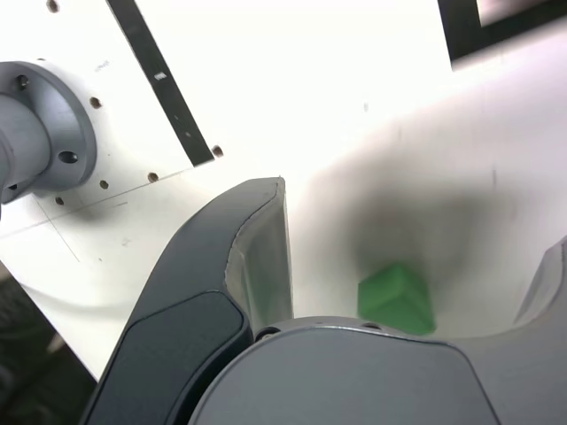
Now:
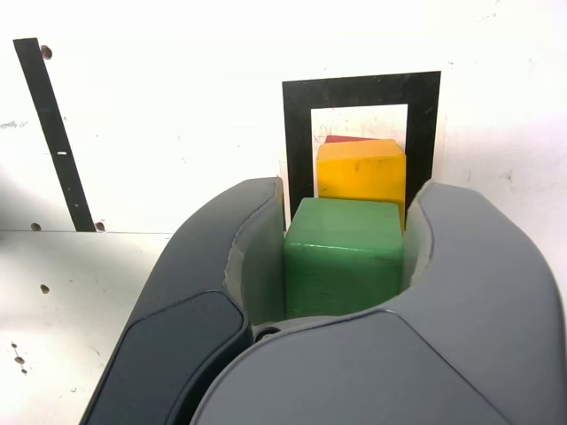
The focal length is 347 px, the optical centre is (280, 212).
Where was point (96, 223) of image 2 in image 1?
[212, 149]
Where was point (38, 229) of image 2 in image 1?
[155, 179]
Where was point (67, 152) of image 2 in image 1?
[166, 74]
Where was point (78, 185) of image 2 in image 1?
[184, 109]
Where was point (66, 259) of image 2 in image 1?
[189, 205]
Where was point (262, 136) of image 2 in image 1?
out of view
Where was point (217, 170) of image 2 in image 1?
[339, 22]
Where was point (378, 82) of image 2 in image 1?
out of view
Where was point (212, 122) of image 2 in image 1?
out of view
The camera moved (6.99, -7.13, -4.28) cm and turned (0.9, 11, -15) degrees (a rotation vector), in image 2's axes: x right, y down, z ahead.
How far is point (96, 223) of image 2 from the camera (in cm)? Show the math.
Match in image 1: (212, 149)
Lens distortion: small
Without the rotation = (212, 149) rotated by (-0.9, -11, 15) degrees = (160, 126)
Disparity in y = 126 - 223 = -97 px
Pixels from centre = 126 - 212 = -86 px
Depth = (focal length · move down - pixels from centre · move ahead) / disparity = (347 · (-7.13) - (-86) · (-4.28)) / (-97) = (-2474.11 - 368.08) / (-97) = -2842.19 / (-97) = 29.3 cm
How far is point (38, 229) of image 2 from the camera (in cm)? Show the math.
Match in image 1: (155, 179)
Lens distortion: small
Without the rotation = (155, 179) rotated by (-0.9, -11, 15) degrees = (88, 138)
Disparity in y = 138 - 229 = -91 px
Pixels from centre = 138 - 212 = -74 px
Depth = (focal length · move down - pixels from centre · move ahead) / disparity = (347 · (-7.13) - (-74) · (-4.28)) / (-91) = (-2474.11 - 316.72) / (-91) = -2790.83 / (-91) = 30.7 cm
